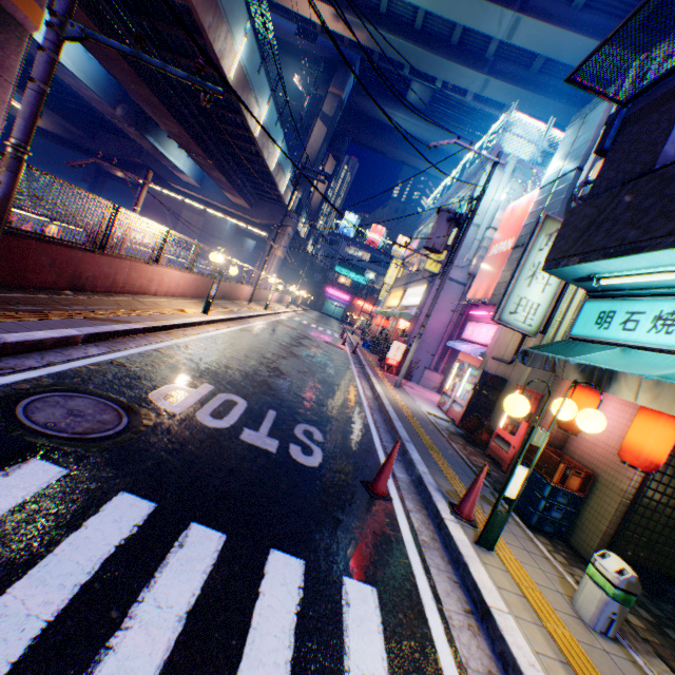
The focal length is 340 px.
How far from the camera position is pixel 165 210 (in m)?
44.1

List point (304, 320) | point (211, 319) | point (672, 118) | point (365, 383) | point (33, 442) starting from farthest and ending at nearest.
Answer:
1. point (304, 320)
2. point (365, 383)
3. point (211, 319)
4. point (672, 118)
5. point (33, 442)

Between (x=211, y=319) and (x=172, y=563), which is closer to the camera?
(x=172, y=563)

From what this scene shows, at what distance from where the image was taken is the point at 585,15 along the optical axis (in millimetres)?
20578

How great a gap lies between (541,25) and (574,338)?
2568 centimetres

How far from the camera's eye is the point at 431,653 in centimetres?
275

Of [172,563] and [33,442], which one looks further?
[33,442]

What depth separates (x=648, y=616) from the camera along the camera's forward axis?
4352 mm

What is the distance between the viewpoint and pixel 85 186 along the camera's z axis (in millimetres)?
47844

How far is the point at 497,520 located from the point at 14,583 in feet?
15.1

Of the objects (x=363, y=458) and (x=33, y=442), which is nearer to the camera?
(x=33, y=442)

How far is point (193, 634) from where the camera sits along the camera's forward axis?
2.17m

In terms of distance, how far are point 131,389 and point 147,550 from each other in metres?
2.96

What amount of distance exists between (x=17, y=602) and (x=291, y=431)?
404cm

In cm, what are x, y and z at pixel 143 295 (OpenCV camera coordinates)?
(-611, -132, 1066)

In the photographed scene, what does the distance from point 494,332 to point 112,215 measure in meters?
12.9

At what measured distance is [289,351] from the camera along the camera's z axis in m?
13.0

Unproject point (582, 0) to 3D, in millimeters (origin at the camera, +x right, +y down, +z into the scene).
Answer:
(14474, -19891, 19922)

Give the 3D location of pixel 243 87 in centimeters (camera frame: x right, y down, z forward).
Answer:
(-451, -1196, 1611)

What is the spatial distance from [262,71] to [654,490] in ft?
71.8

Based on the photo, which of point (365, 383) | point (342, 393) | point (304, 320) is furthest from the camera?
point (304, 320)

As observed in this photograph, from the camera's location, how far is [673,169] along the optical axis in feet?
14.0

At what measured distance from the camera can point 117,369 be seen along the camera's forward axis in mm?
5414
